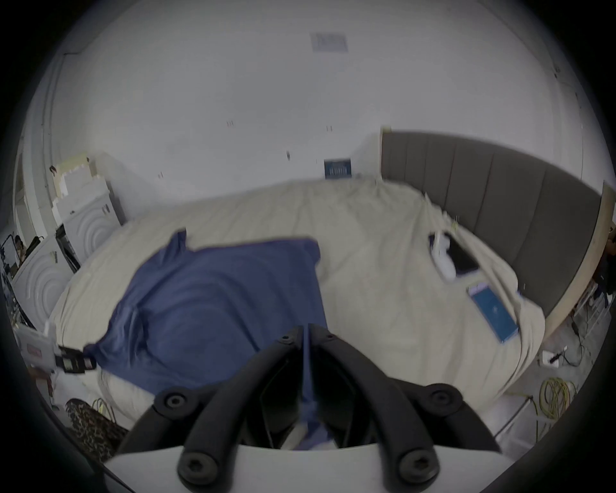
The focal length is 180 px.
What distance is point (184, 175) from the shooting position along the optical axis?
1036mm

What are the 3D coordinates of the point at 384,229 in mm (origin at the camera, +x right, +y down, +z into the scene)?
(216, -51, 489)

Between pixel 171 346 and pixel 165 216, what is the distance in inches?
38.74

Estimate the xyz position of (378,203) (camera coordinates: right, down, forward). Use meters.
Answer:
(0.265, -0.166, 0.642)

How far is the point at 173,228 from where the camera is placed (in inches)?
27.53

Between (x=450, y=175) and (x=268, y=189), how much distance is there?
89.8cm

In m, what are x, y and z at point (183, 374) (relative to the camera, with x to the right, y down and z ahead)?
(-0.210, 0.214, 0.208)

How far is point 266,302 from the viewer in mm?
336

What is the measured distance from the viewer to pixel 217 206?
86.6cm

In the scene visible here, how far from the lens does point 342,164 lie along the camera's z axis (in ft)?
3.590

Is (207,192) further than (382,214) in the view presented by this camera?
Yes

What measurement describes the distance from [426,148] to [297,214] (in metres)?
0.565

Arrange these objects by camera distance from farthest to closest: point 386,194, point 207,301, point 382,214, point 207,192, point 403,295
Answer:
point 207,192 → point 386,194 → point 382,214 → point 207,301 → point 403,295

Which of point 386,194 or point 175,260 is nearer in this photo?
point 175,260

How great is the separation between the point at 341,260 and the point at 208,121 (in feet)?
3.893

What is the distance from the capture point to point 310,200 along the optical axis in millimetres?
747

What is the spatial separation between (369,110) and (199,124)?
1091 millimetres

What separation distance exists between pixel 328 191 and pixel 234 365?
775 millimetres

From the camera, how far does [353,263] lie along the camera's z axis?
0.398 meters

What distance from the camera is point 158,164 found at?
3.126 ft

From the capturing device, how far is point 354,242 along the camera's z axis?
0.461m

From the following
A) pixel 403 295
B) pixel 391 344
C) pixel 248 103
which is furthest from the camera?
pixel 248 103

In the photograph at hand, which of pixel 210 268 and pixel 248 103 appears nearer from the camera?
pixel 210 268
